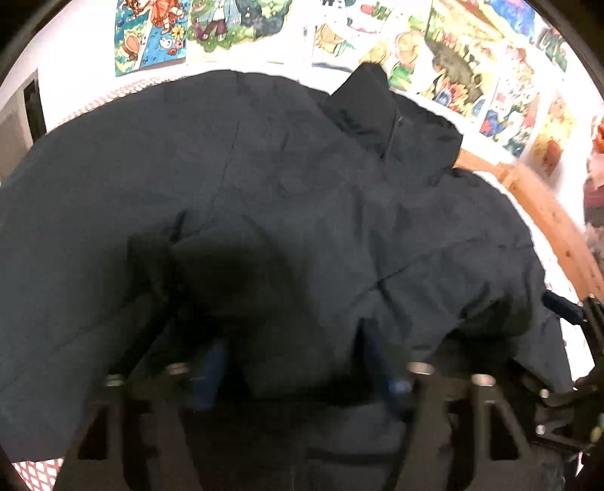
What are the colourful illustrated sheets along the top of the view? Pictures of cartoon-like scenes
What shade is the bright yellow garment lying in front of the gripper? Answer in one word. Black
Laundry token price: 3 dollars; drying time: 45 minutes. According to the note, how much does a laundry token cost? 3 dollars
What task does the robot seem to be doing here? It seems to be handling a dark garment spread out on a table, perhaps to fold it.
Relative to the camera, is pixel [406, 184] farther off than pixel [233, 139]? Answer yes or no. yes
Could you figure out which of pixel [151, 398] and pixel [405, 161] is farther away? pixel [405, 161]
For this photo, is pixel [486, 208] or the large dark navy padded jacket at pixel [302, 188] closer to the camera? the large dark navy padded jacket at pixel [302, 188]
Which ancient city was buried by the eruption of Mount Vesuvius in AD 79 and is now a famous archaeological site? The Roman city of Pompeii was buried by that eruption.
